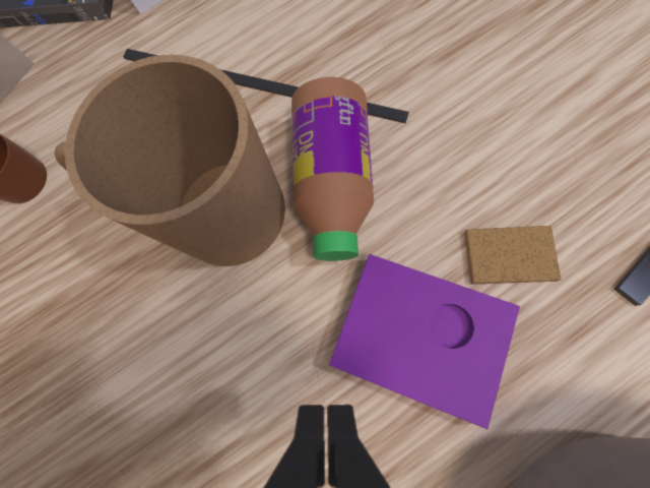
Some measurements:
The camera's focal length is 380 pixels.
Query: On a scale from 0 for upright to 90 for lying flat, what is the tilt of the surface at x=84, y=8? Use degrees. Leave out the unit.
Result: 2
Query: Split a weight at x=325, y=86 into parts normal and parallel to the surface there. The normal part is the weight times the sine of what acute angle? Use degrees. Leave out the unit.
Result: 89
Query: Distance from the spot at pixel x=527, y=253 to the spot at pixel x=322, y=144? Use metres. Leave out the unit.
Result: 0.16
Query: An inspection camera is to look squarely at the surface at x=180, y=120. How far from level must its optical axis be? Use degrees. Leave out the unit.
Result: 1
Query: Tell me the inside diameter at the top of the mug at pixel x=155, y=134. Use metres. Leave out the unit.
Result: 0.08
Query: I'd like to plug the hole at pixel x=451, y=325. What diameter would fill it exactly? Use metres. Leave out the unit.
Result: 0.03
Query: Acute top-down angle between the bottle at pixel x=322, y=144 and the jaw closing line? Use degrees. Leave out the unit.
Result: 88
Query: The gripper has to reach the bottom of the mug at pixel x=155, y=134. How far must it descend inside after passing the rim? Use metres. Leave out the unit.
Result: 0.11
